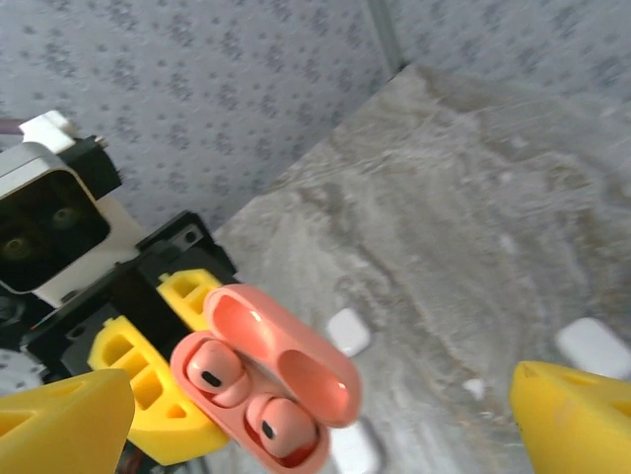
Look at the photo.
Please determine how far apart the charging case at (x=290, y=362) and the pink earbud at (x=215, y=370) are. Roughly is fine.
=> 2 cm.
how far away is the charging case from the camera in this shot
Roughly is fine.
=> 12 cm.
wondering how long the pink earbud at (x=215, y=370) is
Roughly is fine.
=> 2 cm.
